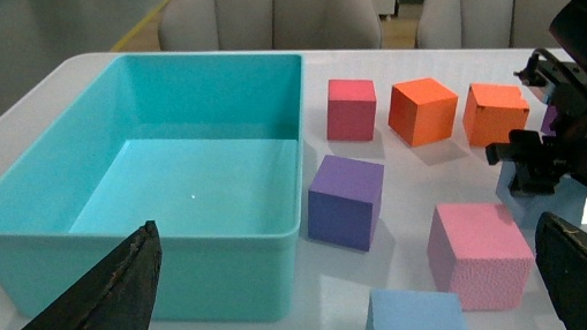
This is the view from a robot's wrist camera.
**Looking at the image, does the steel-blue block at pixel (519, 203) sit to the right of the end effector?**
Yes.

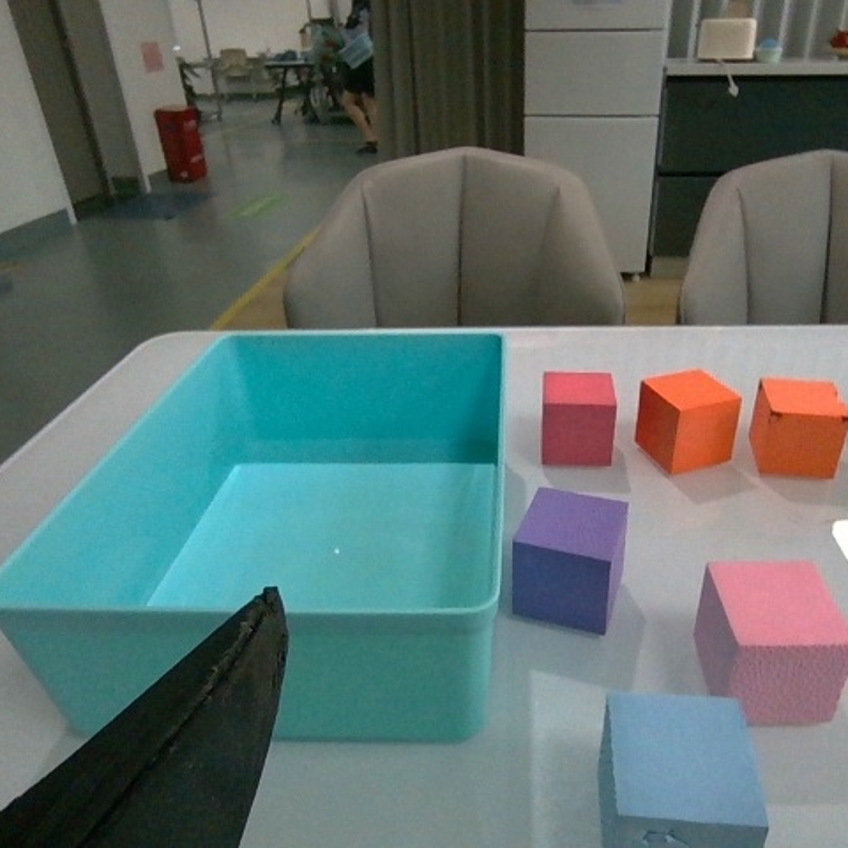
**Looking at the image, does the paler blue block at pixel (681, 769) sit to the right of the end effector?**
Yes.

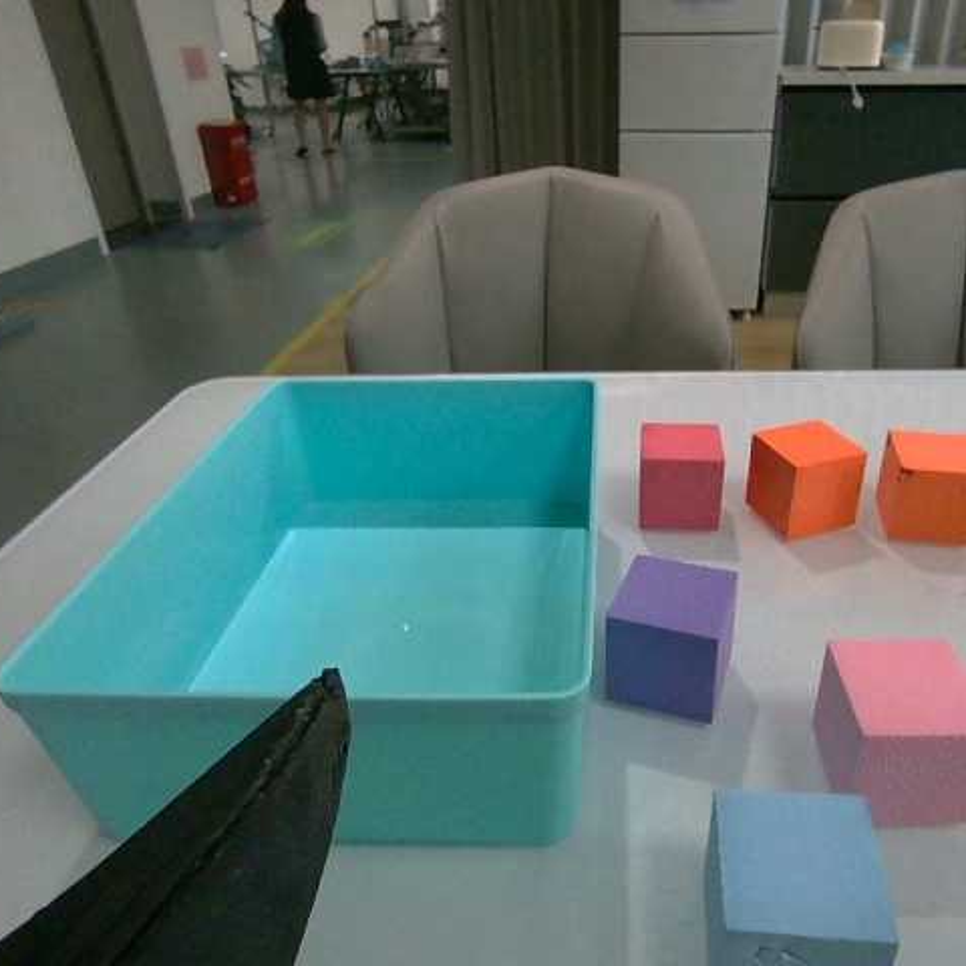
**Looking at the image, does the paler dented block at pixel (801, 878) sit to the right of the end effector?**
Yes.

